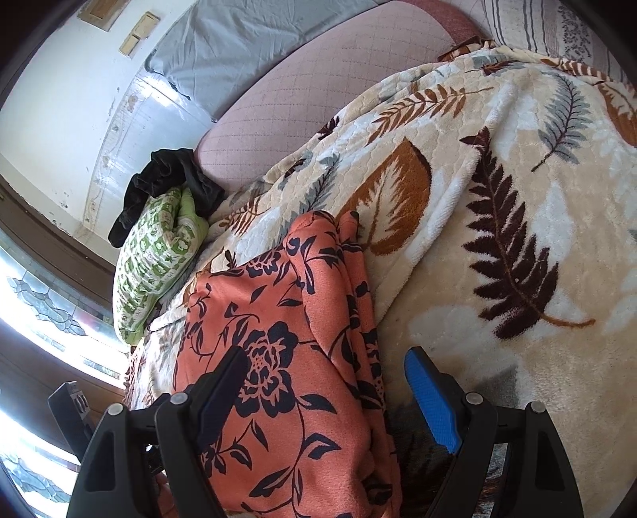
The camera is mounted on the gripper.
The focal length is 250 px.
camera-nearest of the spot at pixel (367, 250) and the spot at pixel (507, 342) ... spot at pixel (507, 342)
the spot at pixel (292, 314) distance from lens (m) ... 0.161
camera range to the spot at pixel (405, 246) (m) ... 0.194
